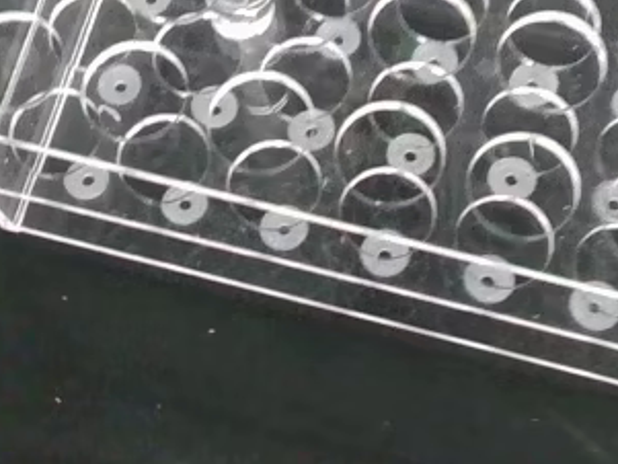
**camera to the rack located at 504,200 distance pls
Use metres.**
Approx. 0.283 m.

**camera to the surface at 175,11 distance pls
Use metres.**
Approx. 0.296 m.

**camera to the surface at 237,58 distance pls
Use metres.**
Approx. 0.292 m.

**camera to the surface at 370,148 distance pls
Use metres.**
Approx. 0.288 m.

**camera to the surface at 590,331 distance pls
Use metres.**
Approx. 0.277 m.

